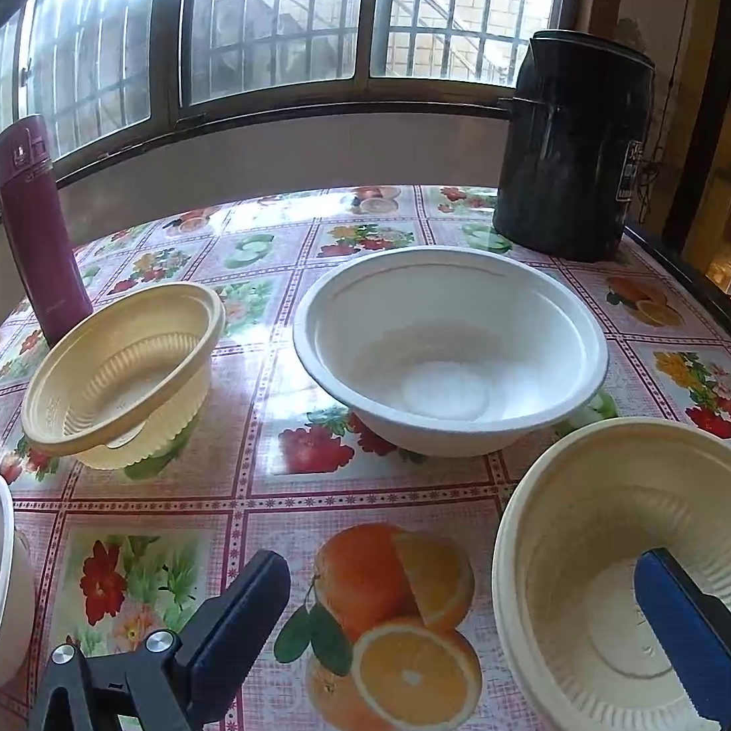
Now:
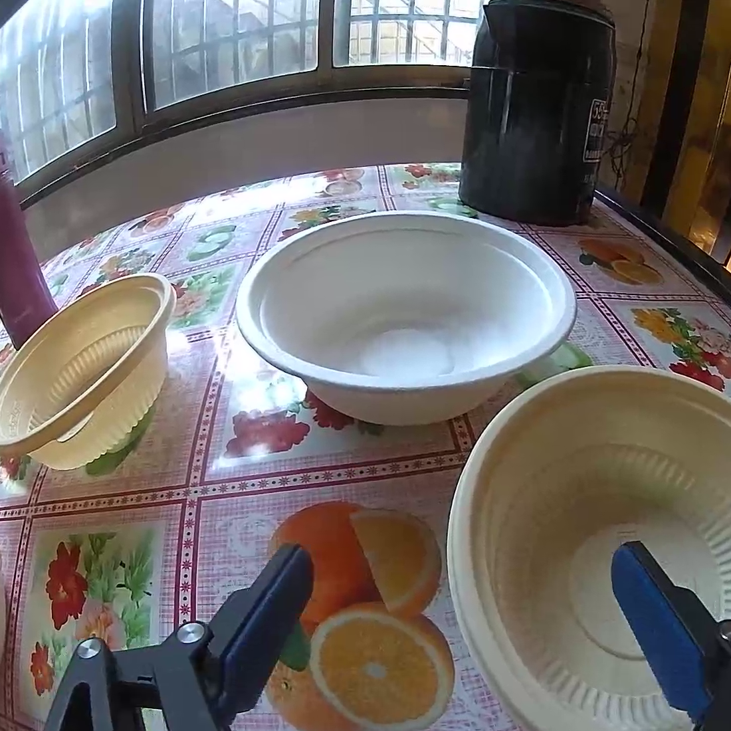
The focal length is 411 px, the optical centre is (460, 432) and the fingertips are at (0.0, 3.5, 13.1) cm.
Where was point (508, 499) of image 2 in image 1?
[540, 533]
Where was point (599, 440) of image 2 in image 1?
[621, 482]
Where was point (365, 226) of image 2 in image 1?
[410, 259]
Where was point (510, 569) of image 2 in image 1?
[536, 595]
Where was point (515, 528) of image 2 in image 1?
[543, 559]
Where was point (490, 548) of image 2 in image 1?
[525, 576]
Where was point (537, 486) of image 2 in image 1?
[565, 521]
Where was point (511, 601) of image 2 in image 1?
[536, 622]
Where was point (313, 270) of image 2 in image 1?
[361, 299]
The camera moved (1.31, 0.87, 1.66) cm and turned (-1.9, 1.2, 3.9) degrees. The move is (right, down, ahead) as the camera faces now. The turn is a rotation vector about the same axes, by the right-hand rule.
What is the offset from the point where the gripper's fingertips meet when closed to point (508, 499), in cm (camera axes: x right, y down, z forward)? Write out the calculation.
In image 1: (540, 533)
Lens distortion: too large to triangulate
Depth by eye ≈ 13.0 cm
Right of the camera = (x − centre x) × depth / focal length = (508 − 460) × 13.0 / 411 = 1.5 cm
Down from the camera = (y − centre y) × depth / focal length = (499 − 432) × 13.0 / 411 = 2.1 cm
Offset = (right, down, depth) − fingertips = (1.5, 2.1, 13.0) − (0.0, 3.5, 13.1) = (1.5, -1.4, -0.1) cm
Between the fingers? maybe
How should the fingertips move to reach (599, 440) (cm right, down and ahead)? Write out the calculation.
In image 1: (621, 482)
Lens distortion: too large to triangulate
Depth by eye ≈ 15.5 cm
Right of the camera ≈ 5.5 cm
Down from the camera ≈ 0.3 cm
Offset = (right, down, depth) − fingertips = (5.5, 0.3, 15.5) − (0.0, 3.5, 13.1) = (5.5, -3.2, 2.4) cm
Between the fingers? no
